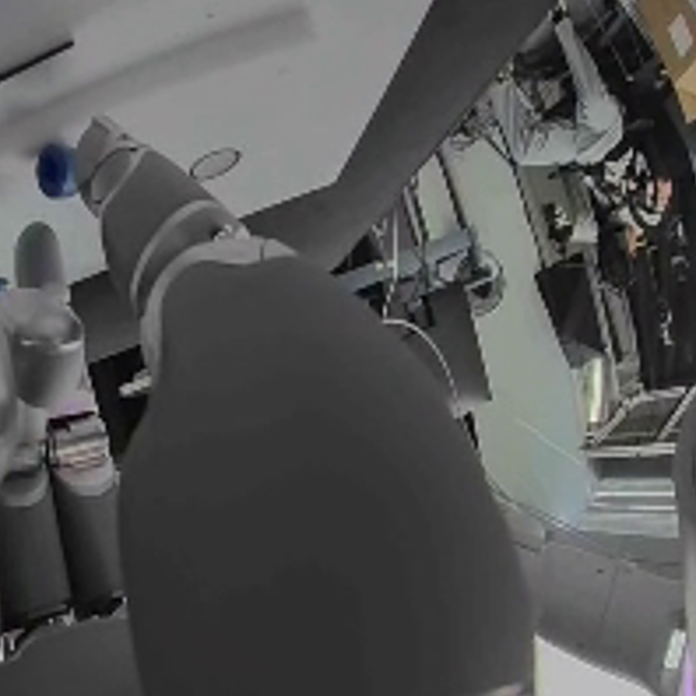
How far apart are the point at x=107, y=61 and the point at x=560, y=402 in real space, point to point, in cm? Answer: 380.2 centimetres
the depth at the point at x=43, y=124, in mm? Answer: 105 millimetres
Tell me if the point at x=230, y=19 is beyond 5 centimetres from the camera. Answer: yes
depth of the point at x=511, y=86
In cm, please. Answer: 249.8 centimetres
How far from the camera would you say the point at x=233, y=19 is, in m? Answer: 0.115 metres
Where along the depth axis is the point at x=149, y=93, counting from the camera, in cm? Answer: 11.5 centimetres
